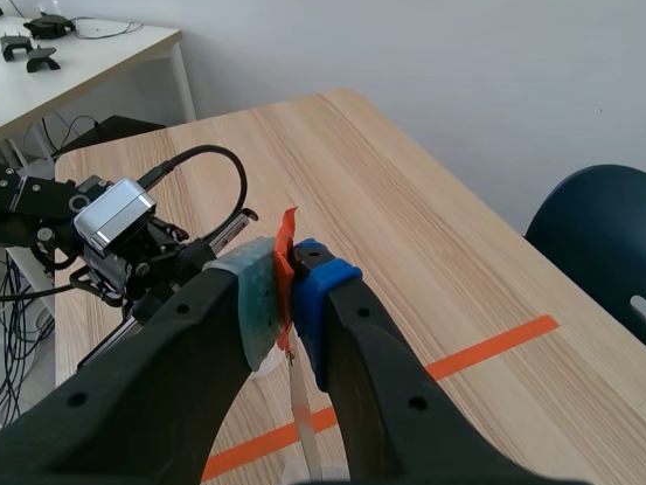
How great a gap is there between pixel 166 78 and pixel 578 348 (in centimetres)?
132.0

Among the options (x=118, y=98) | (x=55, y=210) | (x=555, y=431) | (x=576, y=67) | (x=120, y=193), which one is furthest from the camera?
(x=118, y=98)

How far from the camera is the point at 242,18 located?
3.806ft

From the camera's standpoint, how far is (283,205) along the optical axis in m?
0.69

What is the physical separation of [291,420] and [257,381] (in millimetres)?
57

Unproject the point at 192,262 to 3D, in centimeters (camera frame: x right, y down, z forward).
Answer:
(-9.2, 1.4, 32.2)

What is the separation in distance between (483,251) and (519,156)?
52.3cm

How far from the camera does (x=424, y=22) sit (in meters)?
0.94

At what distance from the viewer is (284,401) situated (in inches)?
18.10

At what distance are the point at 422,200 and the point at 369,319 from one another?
615 millimetres

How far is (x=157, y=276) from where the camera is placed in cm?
31.8

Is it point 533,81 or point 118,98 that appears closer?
point 533,81

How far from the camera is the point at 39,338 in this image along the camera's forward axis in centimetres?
148.2

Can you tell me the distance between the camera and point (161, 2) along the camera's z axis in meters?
1.25

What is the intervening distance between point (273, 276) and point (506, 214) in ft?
3.69

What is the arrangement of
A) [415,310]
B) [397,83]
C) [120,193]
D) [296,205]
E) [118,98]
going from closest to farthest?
[120,193] → [415,310] → [296,205] → [397,83] → [118,98]

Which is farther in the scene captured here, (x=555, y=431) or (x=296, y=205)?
(x=296, y=205)

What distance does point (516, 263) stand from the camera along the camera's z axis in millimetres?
577

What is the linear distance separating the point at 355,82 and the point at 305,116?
0.29 metres

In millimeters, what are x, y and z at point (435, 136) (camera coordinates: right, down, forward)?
(271, -257, 1102)

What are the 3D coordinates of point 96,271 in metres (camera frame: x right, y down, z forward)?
(-0.167, 0.022, 0.337)

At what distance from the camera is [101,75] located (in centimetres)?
110.9

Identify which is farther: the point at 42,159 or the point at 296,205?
the point at 42,159
